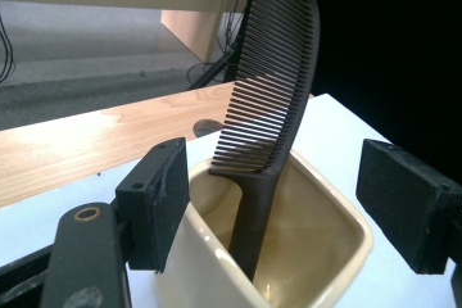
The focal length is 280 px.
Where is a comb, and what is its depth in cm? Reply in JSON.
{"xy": [277, 58], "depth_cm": 13.1}
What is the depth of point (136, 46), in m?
1.81
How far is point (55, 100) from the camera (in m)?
1.25
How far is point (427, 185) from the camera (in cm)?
7.1
